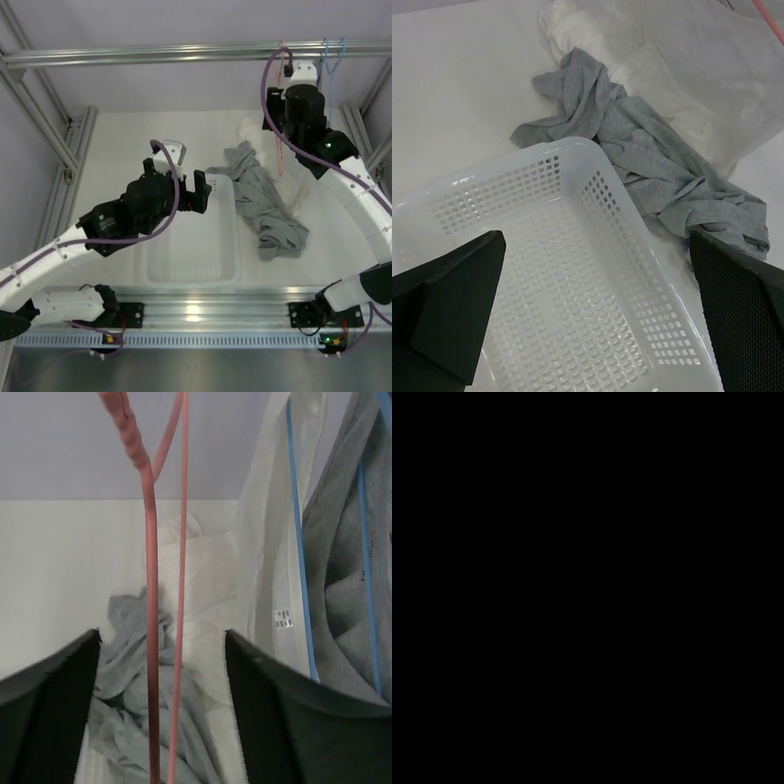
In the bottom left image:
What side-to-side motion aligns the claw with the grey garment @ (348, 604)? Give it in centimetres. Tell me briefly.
Lining my fingers up with the grey garment @ (348, 604) takes a sideways move of 14.2cm right.
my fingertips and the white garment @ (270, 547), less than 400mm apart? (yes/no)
yes
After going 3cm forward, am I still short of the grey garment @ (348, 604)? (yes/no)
yes
